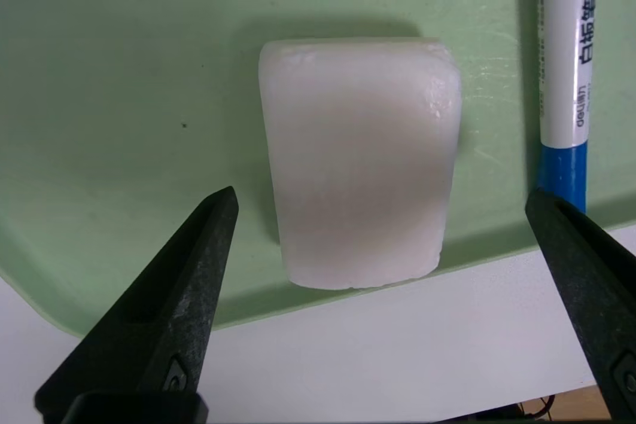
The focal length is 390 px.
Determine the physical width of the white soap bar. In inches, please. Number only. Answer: 2.3
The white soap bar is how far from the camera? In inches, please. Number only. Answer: 4.3
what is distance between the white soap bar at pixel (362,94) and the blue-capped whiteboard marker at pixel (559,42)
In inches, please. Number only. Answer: 2.6
